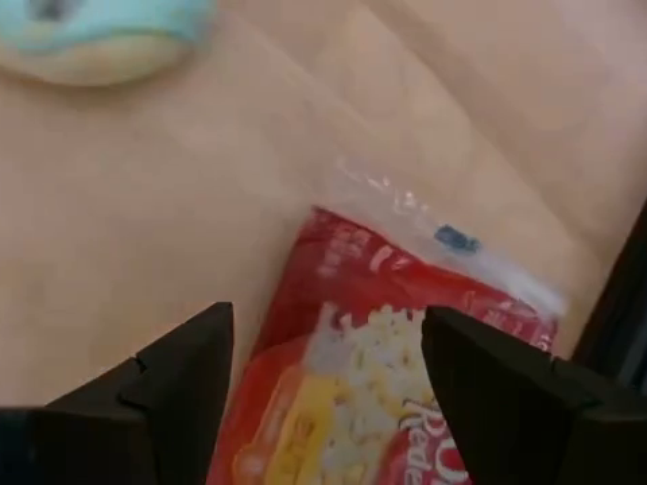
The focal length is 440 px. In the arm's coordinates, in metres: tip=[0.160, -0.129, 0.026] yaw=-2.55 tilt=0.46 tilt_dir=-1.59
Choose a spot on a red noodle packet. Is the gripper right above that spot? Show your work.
Red noodle packet: at (390, 364)
Spot straight below the gripper: (284, 301)
Offset right in the picture ~ 0.042 m
Offset up in the picture ~ -0.024 m
Picture right, in the arm's axes = (cos(yaw), sin(yaw)) = (cos(-2.55), sin(-2.55)) = (-0.830, -0.558)
Picture up, in the arm's axes = (-sin(yaw), cos(yaw)) = (0.558, -0.830)
Move = offset right * picture right + offset up * picture up = 0.042 * (-0.830, -0.558) + (-0.024) * (0.558, -0.830) = (-0.048, -0.004) m
Goal = tip + move = (0.160, -0.129) + (-0.048, -0.004) = (0.112, -0.133) m
Length of the move = sqrt((-0.048)**2 + (-0.004)**2) = 0.048 m
Lined up (within 0.02 m)? 0.048 >= 0.02, so no
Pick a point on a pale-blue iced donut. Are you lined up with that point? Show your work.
Pale-blue iced donut: at (78, 34)
Spot straight below the gripper: (284, 301)
Offset right in the picture ~ -0.065 m
Offset up in the picture ~ 0.081 m
Picture right, in the arm's axes = (cos(yaw), sin(yaw)) = (cos(-2.55), sin(-2.55)) = (-0.830, -0.558)
Picture up, in the arm's axes = (-sin(yaw), cos(yaw)) = (0.558, -0.830)
Move = offset right * picture right + offset up * picture up = -0.065 * (-0.830, -0.558) + 0.081 * (0.558, -0.830) = (0.099, -0.031) m
Goal = tip + move = (0.160, -0.129) + (0.099, -0.031) = (0.259, -0.160) m
Length of the move = sqrt(0.099**2 + (-0.031)**2) = 0.104 m
Lined up (within 0.02 m)? 0.104 >= 0.02, so no
